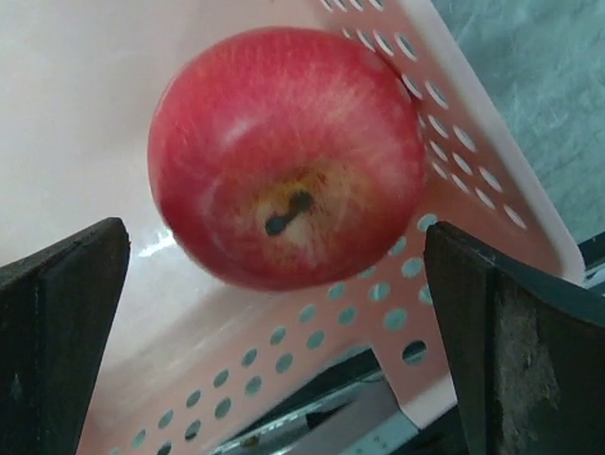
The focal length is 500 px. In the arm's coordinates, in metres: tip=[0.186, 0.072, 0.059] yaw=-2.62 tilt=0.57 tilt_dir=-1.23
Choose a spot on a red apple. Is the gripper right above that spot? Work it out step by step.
Red apple: pixel (287, 150)
Spot straight below the gripper: (285, 228)
Error right in the picture ≈ -0.001 m
Error up in the picture ≈ 0.029 m
Picture right, in the arm's axes = (cos(yaw), sin(yaw)) = (cos(-2.62), sin(-2.62)) = (-0.867, -0.498)
Picture up, in the arm's axes = (-sin(yaw), cos(yaw)) = (0.498, -0.867)
Move = error right · picture right + error up · picture up = -0.001 · (-0.867, -0.498) + 0.029 · (0.498, -0.867) = (0.015, -0.025) m
Target = tip + move = (0.186, 0.072) + (0.015, -0.025) = (0.201, 0.047) m
Length of the move = √(0.015² + (-0.025)²) = 0.029 m
Lined up (within 0.02 m)? 0.029 ≥ 0.02, so no
